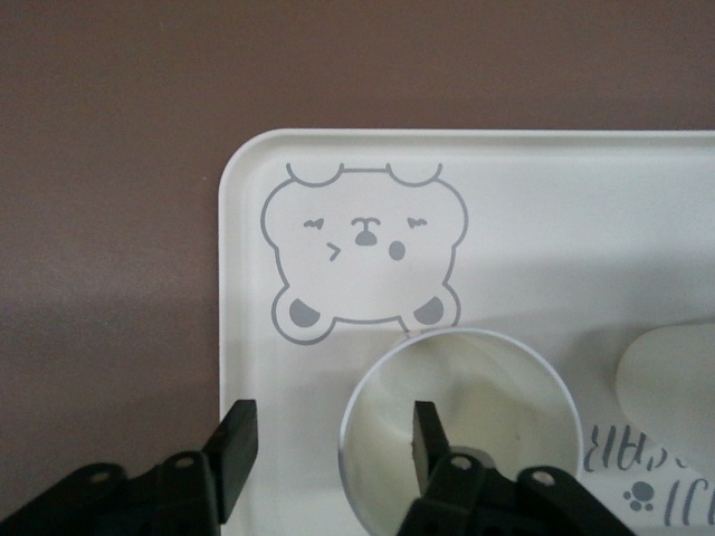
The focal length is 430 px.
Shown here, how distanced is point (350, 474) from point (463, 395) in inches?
3.00

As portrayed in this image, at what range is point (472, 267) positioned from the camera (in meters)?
0.219

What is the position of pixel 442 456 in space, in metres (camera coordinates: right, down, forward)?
(0.023, 0.051, 0.119)

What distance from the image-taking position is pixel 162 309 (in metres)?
0.215

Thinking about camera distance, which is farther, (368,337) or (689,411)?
(368,337)

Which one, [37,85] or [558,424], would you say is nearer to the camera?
[558,424]

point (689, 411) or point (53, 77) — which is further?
point (53, 77)

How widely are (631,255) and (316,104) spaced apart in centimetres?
18.0

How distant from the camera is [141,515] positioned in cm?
10.3

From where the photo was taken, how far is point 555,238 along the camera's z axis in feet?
0.725

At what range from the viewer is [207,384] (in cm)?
21.4

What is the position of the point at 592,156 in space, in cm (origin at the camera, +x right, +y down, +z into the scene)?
(12.0, -6.0, 22.3)

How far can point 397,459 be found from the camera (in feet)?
0.646

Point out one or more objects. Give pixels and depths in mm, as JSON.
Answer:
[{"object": "tray", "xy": [228, 289], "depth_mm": 208}]

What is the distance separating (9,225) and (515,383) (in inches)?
9.98

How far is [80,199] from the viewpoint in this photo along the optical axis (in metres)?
0.215

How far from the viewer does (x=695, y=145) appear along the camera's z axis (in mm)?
223

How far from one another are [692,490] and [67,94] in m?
0.376
